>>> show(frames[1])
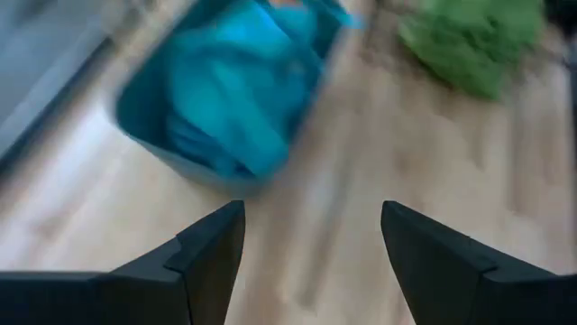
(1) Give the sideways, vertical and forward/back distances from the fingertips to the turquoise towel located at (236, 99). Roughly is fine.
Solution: 3 in left / 1 in up / 9 in forward
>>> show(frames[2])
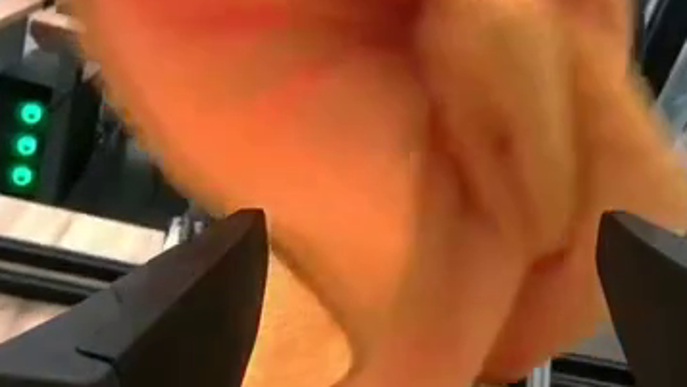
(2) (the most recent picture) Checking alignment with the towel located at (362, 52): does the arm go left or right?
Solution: left
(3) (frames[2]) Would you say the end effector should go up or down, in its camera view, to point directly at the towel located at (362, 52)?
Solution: up
